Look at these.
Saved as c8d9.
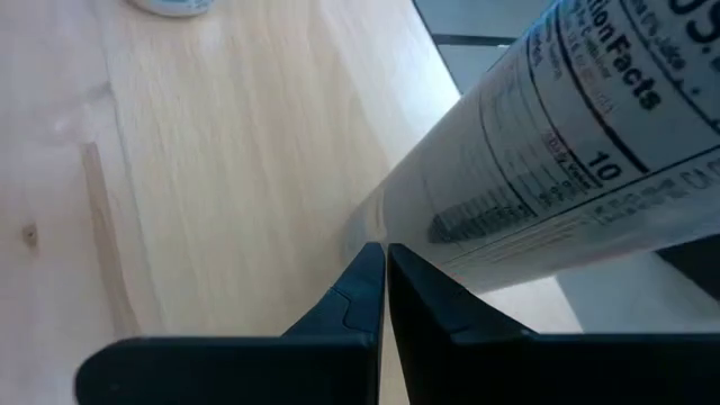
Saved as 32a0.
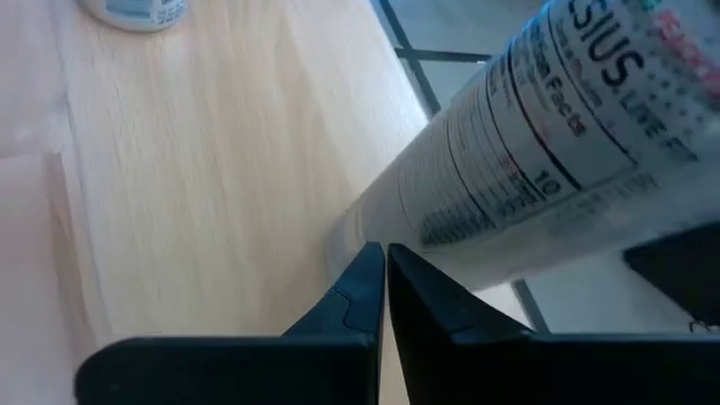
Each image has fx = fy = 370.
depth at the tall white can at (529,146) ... 7.4 cm
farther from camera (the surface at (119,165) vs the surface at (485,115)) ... the surface at (119,165)
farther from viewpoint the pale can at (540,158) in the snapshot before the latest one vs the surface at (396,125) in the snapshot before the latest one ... the surface at (396,125) in the snapshot before the latest one
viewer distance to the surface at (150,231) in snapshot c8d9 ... 14.5 cm
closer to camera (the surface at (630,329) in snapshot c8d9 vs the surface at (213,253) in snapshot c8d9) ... the surface at (213,253) in snapshot c8d9
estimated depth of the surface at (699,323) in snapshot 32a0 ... 191.5 cm
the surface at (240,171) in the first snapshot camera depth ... 16.9 cm
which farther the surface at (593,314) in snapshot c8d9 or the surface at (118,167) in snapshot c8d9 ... the surface at (593,314) in snapshot c8d9
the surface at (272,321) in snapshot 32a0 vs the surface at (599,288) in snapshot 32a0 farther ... the surface at (599,288) in snapshot 32a0
